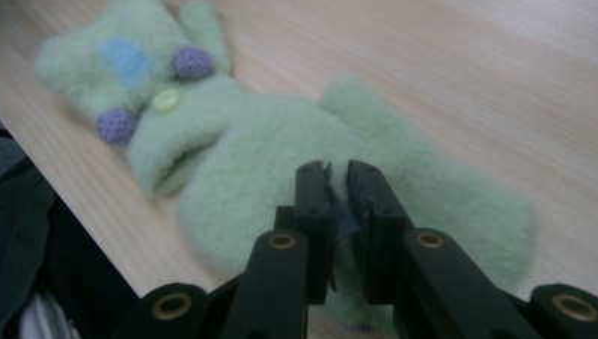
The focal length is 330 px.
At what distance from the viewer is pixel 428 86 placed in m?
0.141

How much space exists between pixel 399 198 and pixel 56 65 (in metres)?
0.156

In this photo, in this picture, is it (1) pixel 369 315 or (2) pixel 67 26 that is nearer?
(1) pixel 369 315

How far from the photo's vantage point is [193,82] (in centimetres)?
14.3

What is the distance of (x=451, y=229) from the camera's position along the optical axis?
98 millimetres

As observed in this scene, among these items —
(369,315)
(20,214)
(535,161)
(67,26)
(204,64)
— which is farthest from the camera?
(20,214)

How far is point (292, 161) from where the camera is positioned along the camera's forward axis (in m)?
0.103

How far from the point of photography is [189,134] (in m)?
0.125

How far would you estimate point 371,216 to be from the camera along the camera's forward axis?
0.075m

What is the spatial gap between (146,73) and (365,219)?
0.360 feet

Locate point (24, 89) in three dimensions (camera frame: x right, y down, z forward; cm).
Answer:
(-15.2, -4.4, 18.2)

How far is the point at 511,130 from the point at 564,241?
45 mm

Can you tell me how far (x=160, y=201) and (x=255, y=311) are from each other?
10.4 centimetres

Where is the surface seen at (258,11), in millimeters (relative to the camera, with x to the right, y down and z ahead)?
(-22, -86, 177)

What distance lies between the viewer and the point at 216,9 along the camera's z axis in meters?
0.183

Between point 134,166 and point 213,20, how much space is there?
0.278 feet

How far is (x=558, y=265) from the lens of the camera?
10.6cm

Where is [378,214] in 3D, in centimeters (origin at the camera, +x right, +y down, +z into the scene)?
(1.8, 1.0, 7.3)

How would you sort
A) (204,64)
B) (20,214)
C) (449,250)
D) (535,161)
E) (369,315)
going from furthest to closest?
(20,214)
(204,64)
(535,161)
(369,315)
(449,250)

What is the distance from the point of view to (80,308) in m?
0.214

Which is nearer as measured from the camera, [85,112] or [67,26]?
[85,112]

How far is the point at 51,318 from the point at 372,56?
25.6 centimetres

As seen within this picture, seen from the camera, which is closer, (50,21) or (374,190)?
(374,190)
